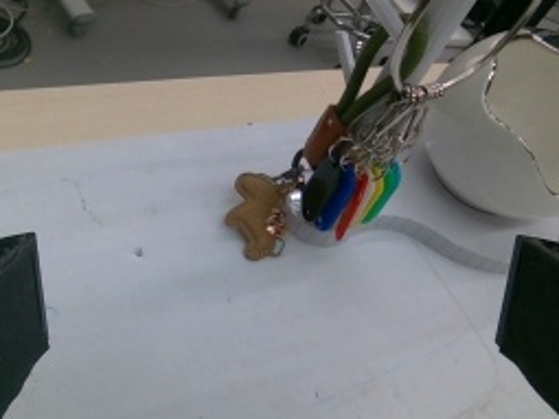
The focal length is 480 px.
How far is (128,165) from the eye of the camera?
0.308m

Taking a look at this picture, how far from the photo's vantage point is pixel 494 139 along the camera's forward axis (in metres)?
0.317

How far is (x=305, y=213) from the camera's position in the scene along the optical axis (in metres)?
0.295

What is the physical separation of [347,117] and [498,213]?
6.23 inches

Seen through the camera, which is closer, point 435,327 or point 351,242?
point 435,327

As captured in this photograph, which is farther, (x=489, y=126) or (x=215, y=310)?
(x=489, y=126)

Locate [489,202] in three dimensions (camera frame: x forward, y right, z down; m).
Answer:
(0.346, 0.143, -0.004)

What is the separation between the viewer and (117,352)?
9.05 inches

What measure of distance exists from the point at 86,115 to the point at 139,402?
0.738 feet

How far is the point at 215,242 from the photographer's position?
0.294 metres

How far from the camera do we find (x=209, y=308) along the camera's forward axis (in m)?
0.264

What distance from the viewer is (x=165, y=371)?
23.3cm

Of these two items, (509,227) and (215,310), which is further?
(509,227)

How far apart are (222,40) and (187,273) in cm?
142.9

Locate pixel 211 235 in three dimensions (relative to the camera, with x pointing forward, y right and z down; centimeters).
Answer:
(29.7, -4.3, 1.7)

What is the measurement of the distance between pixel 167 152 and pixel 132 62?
1.147 metres

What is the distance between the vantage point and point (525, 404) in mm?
299
